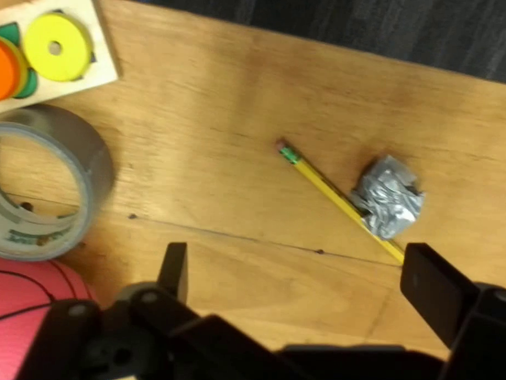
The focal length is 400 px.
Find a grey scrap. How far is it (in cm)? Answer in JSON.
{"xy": [386, 197], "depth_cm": 26.8}
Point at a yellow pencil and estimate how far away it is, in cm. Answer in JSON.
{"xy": [327, 189], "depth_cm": 28.0}
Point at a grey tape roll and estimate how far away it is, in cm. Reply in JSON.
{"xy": [17, 234], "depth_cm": 26.9}
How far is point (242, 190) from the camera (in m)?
0.29
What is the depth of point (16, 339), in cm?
23.0
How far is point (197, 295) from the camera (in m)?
0.33
